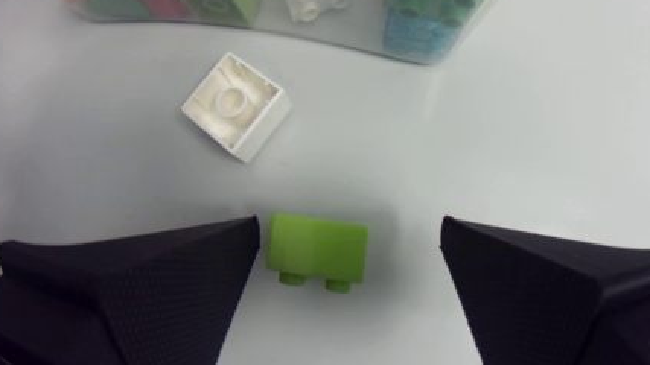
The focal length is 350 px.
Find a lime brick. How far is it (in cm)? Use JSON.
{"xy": [318, 250], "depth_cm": 10.5}
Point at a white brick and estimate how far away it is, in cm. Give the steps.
Location: (235, 107)
Edges: (212, 137), (263, 74)
Size in the image = sqrt((263 - 212)^2 + (137 - 74)^2) = 81 px
Physical size: about 3.2 cm
Depth = focal length * physical size / size in the image = 350 * 3.2 / 81 = 13.8 cm
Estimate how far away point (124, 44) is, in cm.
16.3
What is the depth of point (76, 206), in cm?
13.8
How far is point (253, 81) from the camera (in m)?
0.13
